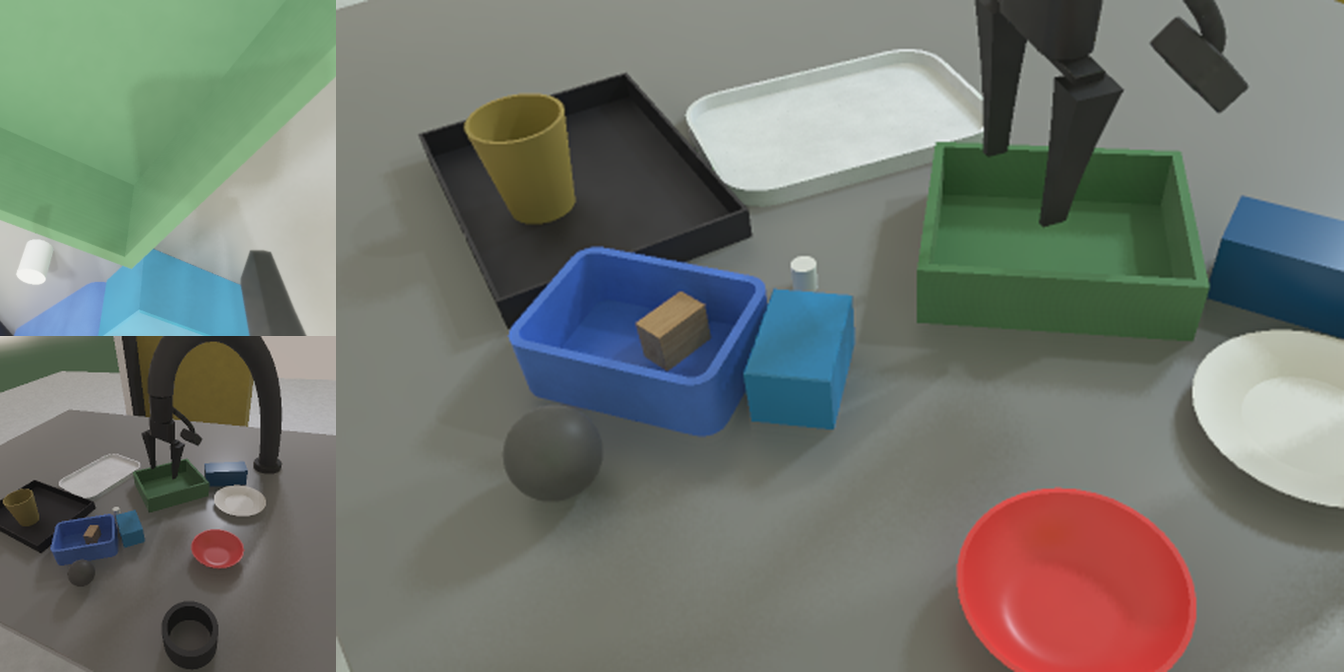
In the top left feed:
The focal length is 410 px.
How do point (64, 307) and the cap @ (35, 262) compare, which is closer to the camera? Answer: The cap @ (35, 262) is nearer.
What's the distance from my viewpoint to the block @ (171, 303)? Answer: I'd say 24.7 cm.
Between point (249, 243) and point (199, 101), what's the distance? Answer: About 11.3 cm.
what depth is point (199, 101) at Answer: Somewhere near 18.2 cm.
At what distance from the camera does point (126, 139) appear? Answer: 19.8 cm or so.
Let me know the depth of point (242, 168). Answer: Around 21.3 cm.
